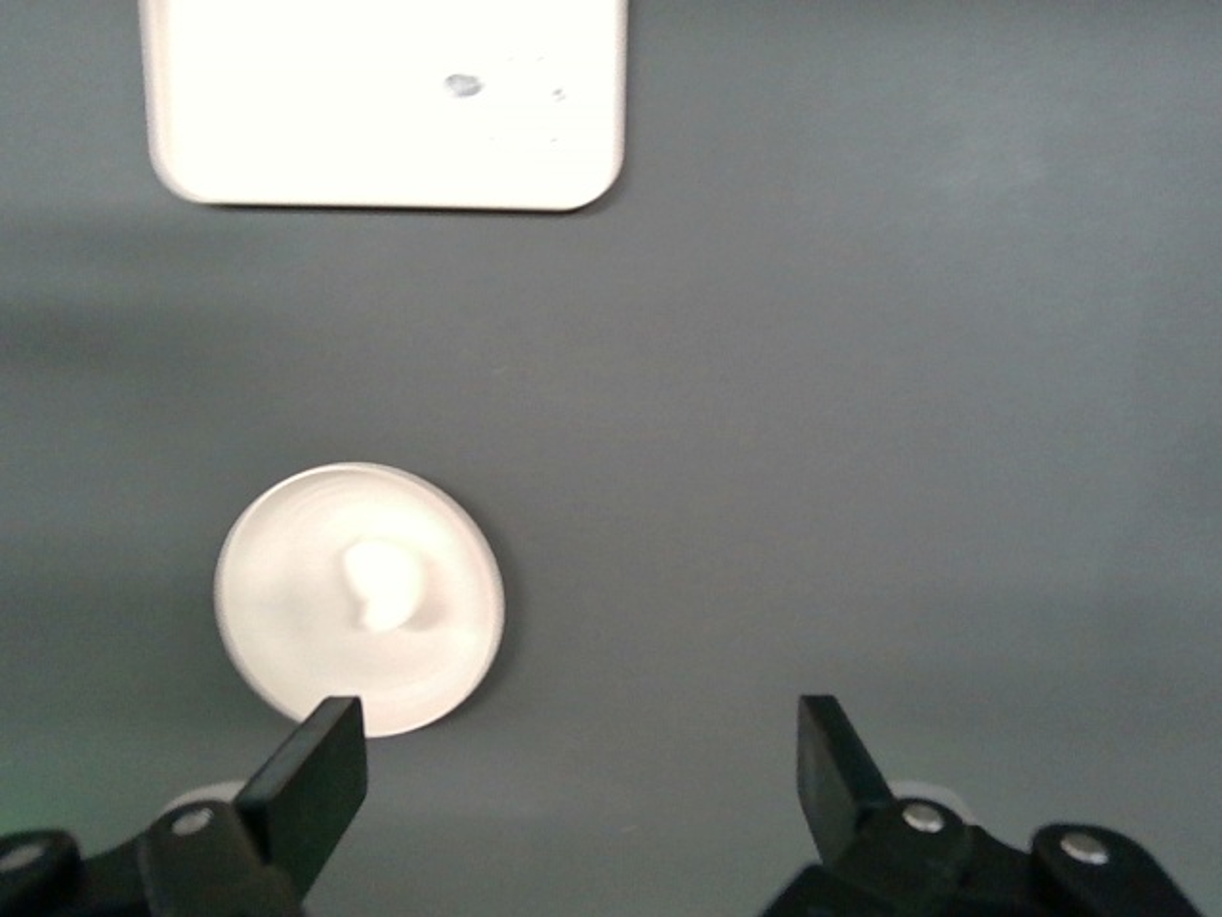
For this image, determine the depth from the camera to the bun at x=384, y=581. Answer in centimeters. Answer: about 53 cm
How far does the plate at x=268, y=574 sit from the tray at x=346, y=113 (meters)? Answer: about 0.32 m
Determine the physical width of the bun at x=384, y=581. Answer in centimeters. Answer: about 6 cm
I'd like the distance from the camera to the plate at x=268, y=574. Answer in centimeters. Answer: about 53 cm
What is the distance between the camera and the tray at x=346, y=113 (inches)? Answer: about 19 in
